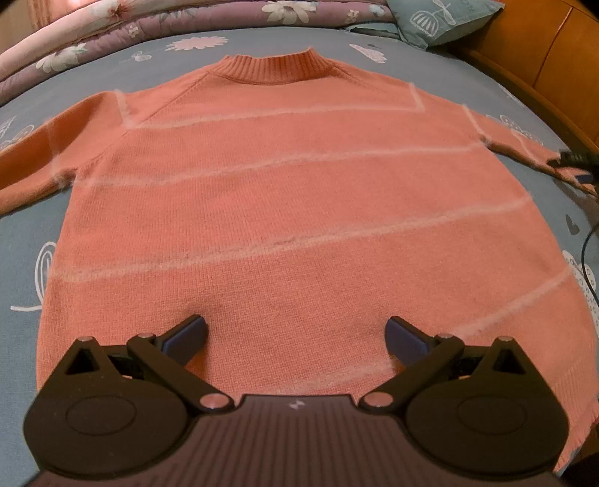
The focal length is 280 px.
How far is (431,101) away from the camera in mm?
349

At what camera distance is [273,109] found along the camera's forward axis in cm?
27.6

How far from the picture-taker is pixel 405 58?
519 mm

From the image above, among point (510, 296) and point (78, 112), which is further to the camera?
point (78, 112)

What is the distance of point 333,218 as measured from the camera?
0.626 ft

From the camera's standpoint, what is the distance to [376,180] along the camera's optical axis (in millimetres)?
219

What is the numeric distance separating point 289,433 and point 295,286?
0.112m

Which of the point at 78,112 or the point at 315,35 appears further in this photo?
the point at 315,35

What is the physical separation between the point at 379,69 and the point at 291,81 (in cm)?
22.1

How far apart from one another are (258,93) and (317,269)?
9.78 inches

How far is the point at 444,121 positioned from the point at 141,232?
1.210ft

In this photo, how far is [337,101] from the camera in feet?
0.979

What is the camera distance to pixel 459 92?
433 millimetres

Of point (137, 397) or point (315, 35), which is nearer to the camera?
point (137, 397)

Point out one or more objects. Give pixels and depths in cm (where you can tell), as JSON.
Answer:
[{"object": "folded quilt", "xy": [112, 33]}, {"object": "sweater", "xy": [299, 209], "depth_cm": 19.3}]

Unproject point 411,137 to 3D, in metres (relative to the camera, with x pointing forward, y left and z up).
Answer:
(0.267, -0.127, 0.124)

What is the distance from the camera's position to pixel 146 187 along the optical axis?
195 mm

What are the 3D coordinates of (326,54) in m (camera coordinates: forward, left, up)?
(0.445, -0.061, 0.388)
